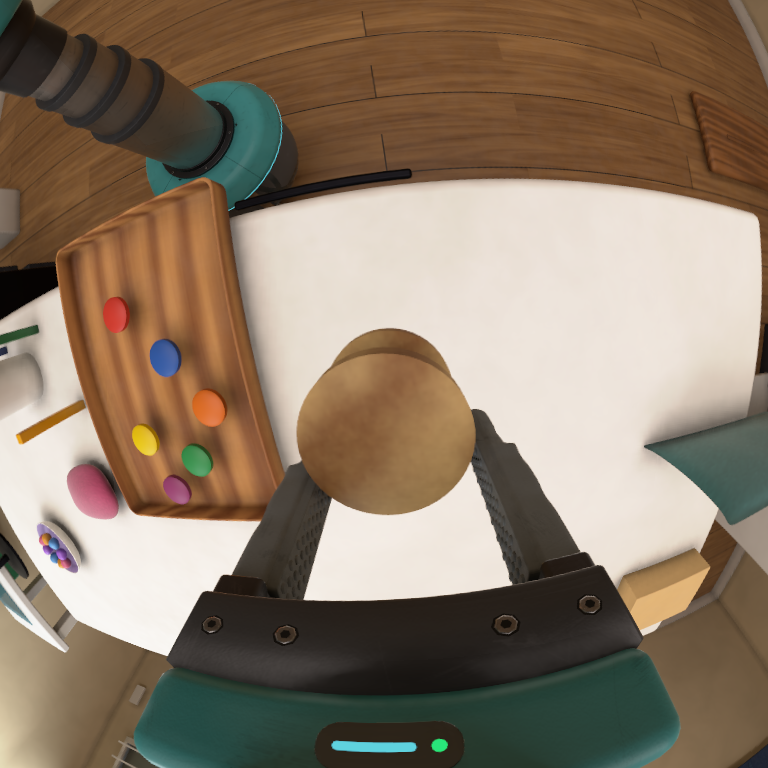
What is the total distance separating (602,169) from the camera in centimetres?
87.3

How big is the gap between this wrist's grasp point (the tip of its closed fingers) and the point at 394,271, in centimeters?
20.4

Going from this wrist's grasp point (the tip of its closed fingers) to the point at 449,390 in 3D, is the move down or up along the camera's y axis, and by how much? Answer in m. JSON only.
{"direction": "up", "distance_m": 0.022}

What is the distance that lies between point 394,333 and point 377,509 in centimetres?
7.0

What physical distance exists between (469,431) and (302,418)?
5.1 centimetres

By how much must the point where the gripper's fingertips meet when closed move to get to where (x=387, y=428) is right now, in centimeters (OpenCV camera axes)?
(-0.8, -1.0, -6.3)

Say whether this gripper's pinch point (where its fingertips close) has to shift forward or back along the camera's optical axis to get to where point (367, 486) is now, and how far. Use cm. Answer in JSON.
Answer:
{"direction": "back", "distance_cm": 5.6}

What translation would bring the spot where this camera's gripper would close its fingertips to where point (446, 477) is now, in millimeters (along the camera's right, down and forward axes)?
(11, 6, -58)

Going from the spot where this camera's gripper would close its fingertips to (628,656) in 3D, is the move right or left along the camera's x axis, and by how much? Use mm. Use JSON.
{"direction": "right", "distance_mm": 28}

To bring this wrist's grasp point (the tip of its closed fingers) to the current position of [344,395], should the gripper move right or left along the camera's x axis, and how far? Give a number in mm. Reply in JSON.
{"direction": "left", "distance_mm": 20}

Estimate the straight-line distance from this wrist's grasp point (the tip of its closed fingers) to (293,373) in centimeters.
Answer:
22.0

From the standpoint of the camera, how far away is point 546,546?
2.82 inches

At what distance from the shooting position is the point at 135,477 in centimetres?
41.2

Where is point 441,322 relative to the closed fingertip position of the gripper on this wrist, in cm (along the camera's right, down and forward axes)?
(4.7, -8.3, 17.0)

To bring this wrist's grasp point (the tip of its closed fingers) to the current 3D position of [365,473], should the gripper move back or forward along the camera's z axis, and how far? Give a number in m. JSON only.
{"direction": "back", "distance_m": 0.058}

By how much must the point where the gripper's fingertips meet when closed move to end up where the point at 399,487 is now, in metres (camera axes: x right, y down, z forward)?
(-0.004, 0.010, -0.057)

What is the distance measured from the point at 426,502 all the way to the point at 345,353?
69 mm

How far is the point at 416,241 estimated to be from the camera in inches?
12.34

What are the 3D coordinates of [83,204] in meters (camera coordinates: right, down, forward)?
(-1.254, -0.749, 0.951)

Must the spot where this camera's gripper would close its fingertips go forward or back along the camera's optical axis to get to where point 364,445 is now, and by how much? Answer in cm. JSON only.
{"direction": "back", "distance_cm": 6.1}
